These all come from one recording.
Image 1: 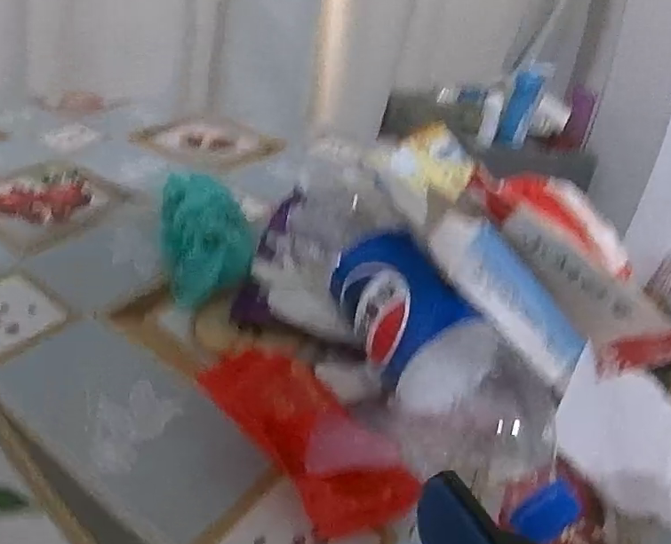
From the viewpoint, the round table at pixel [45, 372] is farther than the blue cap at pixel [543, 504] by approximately 1.5 inches.
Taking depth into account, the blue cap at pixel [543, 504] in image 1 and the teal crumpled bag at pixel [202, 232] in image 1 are 8.7 inches apart.
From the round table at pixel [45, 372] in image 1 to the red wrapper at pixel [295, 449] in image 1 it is 5.2 inches.
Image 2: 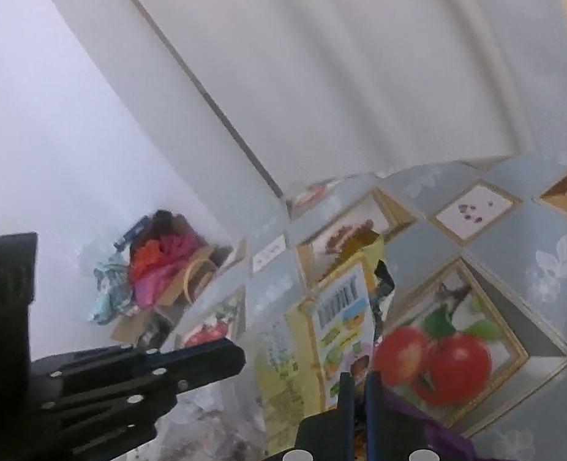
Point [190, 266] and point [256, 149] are 19.0 inches apart.
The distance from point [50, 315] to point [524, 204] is 70.7 inches.
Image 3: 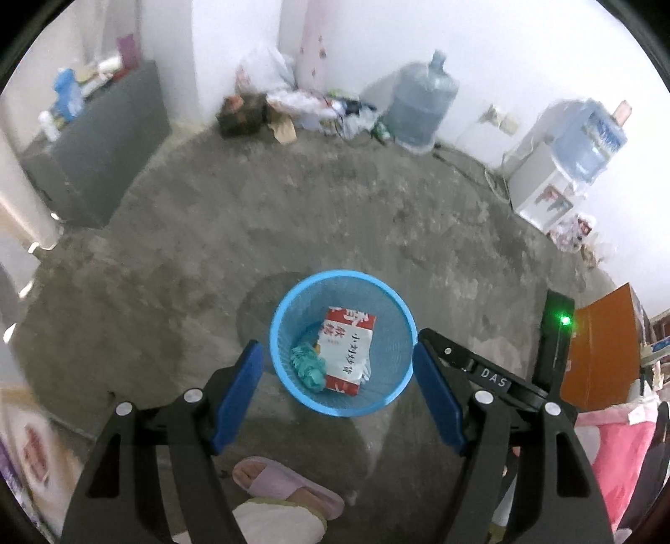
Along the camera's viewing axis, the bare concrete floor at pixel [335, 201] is 30.7 inches out.
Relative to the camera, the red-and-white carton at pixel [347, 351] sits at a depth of 16.1 inches.
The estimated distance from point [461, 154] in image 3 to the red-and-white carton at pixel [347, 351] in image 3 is 47.9 inches.
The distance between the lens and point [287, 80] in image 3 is 35.7 inches.
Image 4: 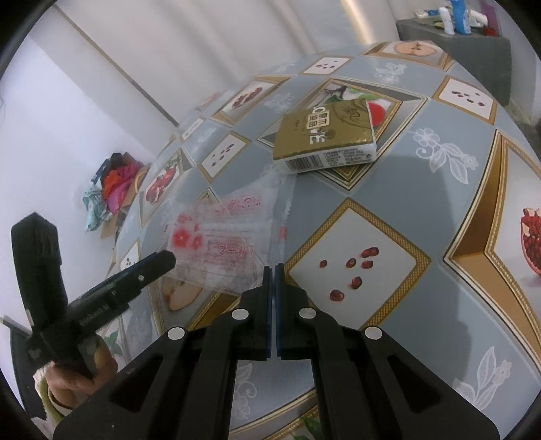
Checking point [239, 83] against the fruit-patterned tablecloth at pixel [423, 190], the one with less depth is the fruit-patterned tablecloth at pixel [423, 190].
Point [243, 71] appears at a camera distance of 33.0 inches.
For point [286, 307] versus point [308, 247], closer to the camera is point [286, 307].
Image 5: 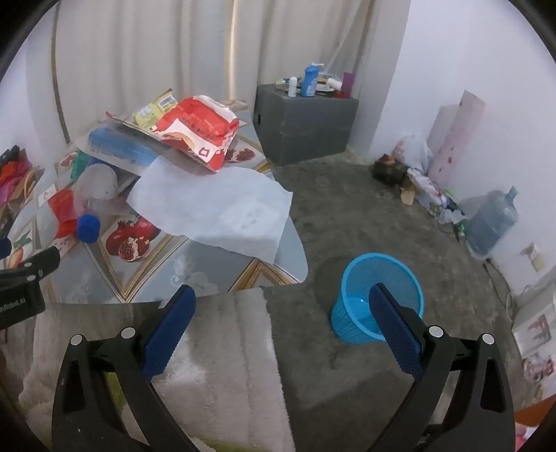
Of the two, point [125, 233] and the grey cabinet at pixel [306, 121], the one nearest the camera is point [125, 233].
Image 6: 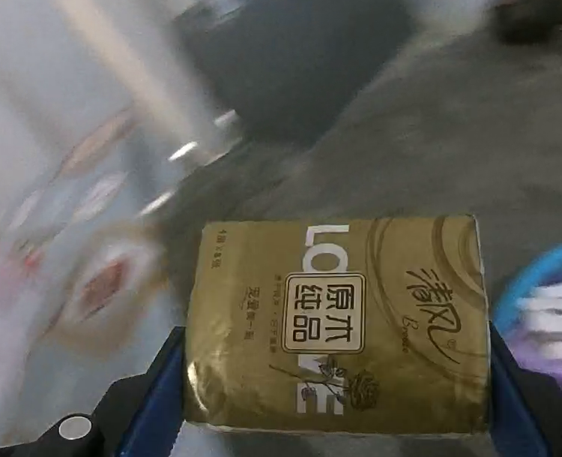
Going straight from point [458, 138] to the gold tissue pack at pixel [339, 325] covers 34.6 inches.
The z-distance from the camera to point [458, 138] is 34.4 inches.
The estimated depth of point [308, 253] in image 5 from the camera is 31.5 inches.
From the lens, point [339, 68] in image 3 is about 35.5 inches away.
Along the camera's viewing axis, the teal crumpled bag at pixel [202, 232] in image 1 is 11.7 inches out.
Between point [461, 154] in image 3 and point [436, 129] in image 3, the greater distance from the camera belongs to point [461, 154] in image 3.
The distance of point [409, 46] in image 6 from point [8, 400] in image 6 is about 48.8 inches.
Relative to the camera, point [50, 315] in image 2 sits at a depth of 57.8 inches.
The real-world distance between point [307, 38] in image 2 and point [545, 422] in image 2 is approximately 44.8 inches.
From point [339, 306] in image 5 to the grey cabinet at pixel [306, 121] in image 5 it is 35.9 inches.
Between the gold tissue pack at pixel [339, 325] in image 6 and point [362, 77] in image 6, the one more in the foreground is the gold tissue pack at pixel [339, 325] in image 6.
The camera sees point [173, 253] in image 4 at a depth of 6.6 inches.
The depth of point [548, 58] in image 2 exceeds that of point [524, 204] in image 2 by 15.9 inches.
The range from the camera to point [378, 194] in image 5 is 43.4 inches.
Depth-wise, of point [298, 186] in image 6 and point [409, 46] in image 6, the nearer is point [298, 186] in image 6.
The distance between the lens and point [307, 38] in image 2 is 41.1 inches.
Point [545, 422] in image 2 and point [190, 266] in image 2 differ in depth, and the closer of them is point [545, 422] in image 2.
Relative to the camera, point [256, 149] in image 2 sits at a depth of 54.7 inches.
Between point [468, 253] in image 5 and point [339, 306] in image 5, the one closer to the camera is point [339, 306] in image 5.
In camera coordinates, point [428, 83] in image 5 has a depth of 35.5 inches.
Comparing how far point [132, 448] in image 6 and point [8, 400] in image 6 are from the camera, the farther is point [8, 400] in image 6.
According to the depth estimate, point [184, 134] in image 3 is 32.1 inches from the camera.
